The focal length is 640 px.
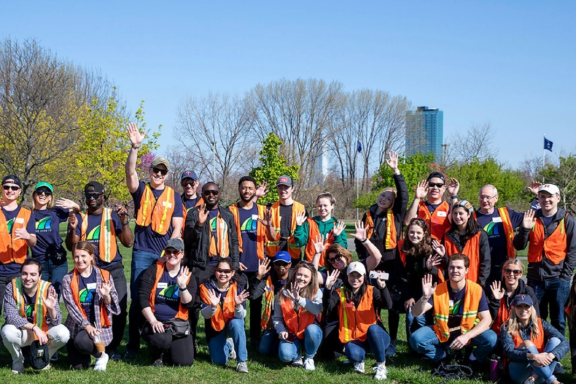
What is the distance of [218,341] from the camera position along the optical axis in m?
6.80

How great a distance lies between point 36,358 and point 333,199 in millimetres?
3658

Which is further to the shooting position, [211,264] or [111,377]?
[211,264]

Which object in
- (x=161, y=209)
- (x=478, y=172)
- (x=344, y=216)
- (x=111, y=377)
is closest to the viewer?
(x=111, y=377)

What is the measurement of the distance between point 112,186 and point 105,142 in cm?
240

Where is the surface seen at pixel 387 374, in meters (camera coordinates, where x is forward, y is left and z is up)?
(6.38, -1.00, -1.82)

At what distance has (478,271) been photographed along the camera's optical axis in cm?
704

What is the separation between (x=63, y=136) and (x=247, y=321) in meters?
21.4

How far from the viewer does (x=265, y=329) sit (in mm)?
7195

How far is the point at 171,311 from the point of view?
21.9 ft

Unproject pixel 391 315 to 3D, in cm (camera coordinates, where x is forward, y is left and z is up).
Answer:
(736, -118, -142)

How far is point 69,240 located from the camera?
692 centimetres

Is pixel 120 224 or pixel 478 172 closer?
pixel 120 224

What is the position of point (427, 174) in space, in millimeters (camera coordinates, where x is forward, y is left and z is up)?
(36609, -7834, 982)

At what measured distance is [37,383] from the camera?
5.74 metres

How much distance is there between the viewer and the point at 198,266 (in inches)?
282

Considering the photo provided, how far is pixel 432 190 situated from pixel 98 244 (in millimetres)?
3788

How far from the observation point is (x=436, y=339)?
6664 millimetres

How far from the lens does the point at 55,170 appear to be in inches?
1097

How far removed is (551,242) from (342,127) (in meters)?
59.7

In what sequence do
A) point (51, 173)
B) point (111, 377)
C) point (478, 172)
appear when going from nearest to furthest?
point (111, 377) → point (51, 173) → point (478, 172)

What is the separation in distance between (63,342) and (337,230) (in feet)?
10.5

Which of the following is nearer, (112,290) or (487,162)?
(112,290)
